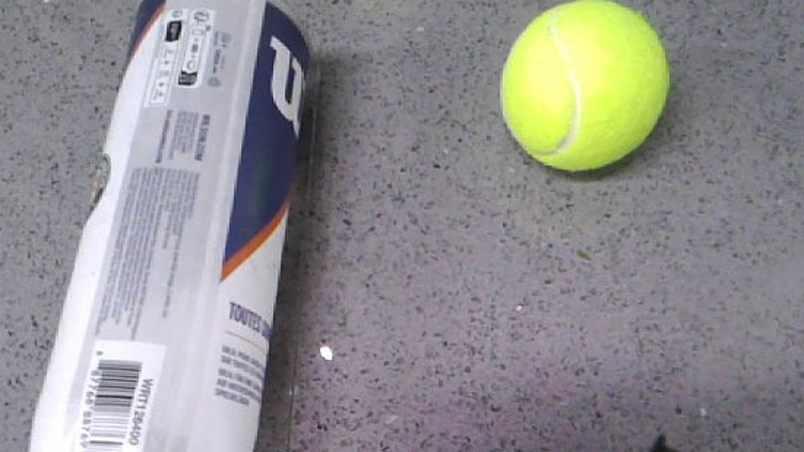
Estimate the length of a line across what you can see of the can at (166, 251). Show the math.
Actual span ≈ 7.1 cm
Edges: (80, 238), (278, 268)
Apparent span = √((278 − 80)² + (268 − 238)²) = 200 px
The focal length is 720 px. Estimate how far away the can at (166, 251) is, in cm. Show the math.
Depth = focal length × actual span ÷ apparent span = 720 × 7.1 ÷ 200 = 25.6 cm
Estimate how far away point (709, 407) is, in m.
0.281
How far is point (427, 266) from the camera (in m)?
0.315
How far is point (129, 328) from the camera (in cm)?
23.8
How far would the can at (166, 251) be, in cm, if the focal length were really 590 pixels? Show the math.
Depth = focal length × actual span ÷ apparent span = 590 × 7.1 ÷ 200 = 20.9 cm
